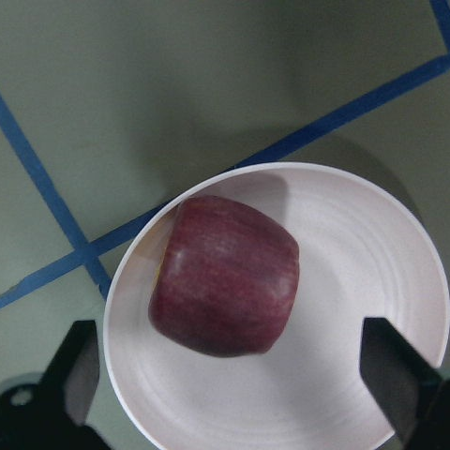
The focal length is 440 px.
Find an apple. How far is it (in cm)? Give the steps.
Position in the image: (224, 277)
Edge pixels: (206, 355), (249, 206)
Size in the image = sqrt((249 - 206)^2 + (355 - 206)^2) = 155 px
Real size: about 7.2 cm
Depth = focal length * real size / size in the image = 440 * 7.2 / 155 = 20.4 cm
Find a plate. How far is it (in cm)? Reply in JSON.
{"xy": [357, 281], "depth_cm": 26.4}
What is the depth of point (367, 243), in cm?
25.4
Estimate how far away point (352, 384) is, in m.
0.278
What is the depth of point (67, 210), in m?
0.252
